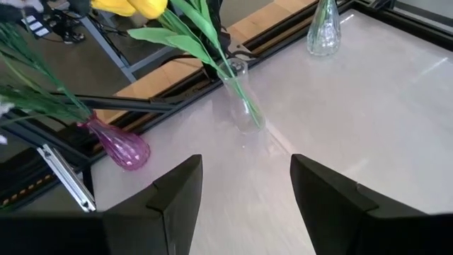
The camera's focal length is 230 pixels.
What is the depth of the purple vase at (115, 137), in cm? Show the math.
True size: about 12.9 cm
Edges: (93, 115), (143, 164)
Size in pixels = sqrt((143 - 93)^2 + (164 - 115)^2) = 70 px
Distance = focal length * true size / size in pixels = 230 * 12.9 / 70 = 42.4 cm
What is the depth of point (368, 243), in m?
0.06
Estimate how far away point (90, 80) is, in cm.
206.6
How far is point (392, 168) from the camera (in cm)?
33.9
